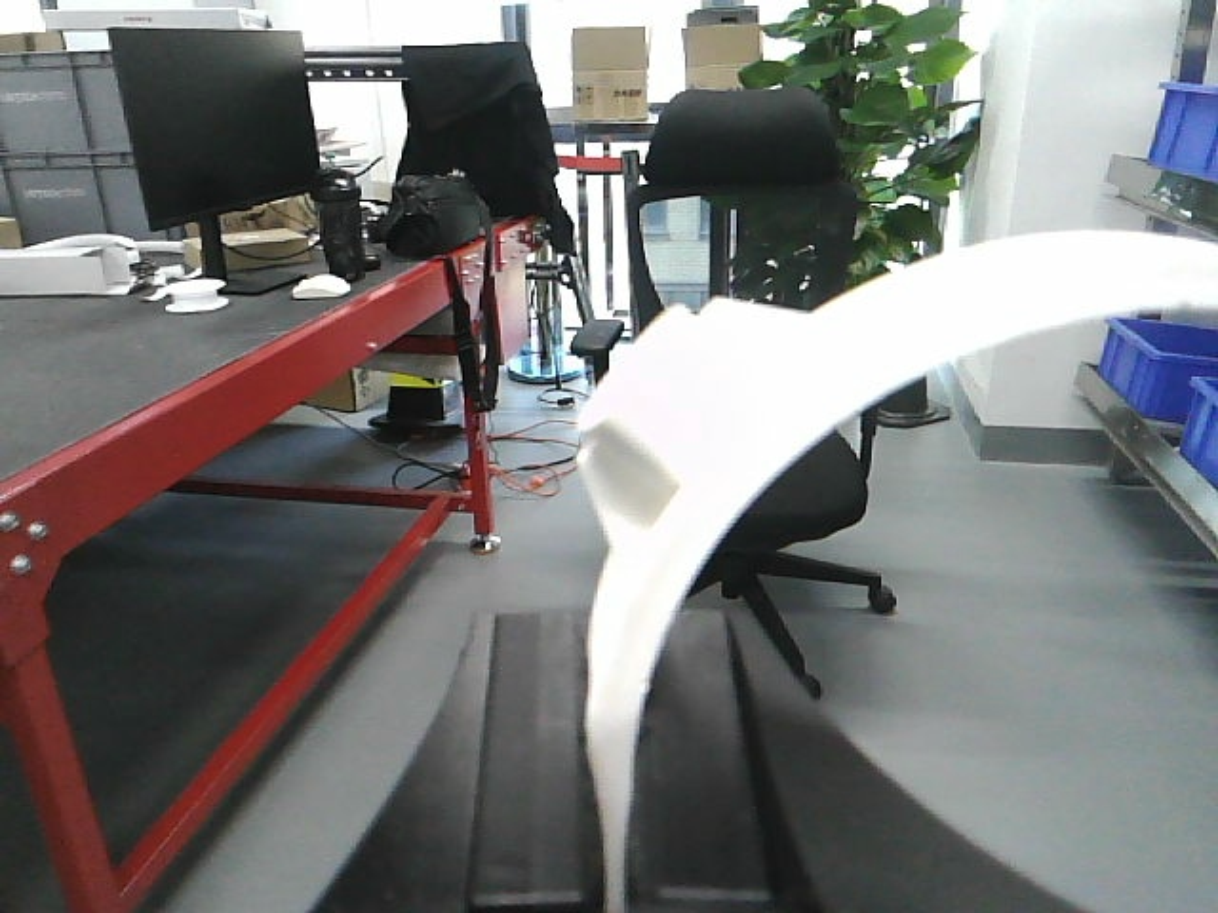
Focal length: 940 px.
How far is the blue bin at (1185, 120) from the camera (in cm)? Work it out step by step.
Actual size ≈ 16.6 cm
Endpoints: (1182, 172), (1188, 84)
Size in the image = √((1188 - 1182)² + (172 - 84)²) = 88 px
Distance = focal length · actual size / size in the image = 940 · 16.6 / 88 = 177.3 cm
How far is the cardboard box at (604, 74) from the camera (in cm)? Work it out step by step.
Actual size ≈ 23.9 cm
Endpoints: (573, 74), (646, 74)
Size in the image = 646 - 573 = 73 px
Distance = focal length · actual size / size in the image = 940 · 23.9 / 73 = 307.8 cm
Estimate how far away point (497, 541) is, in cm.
235.3
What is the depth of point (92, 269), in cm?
176.0
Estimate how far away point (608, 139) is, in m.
3.18
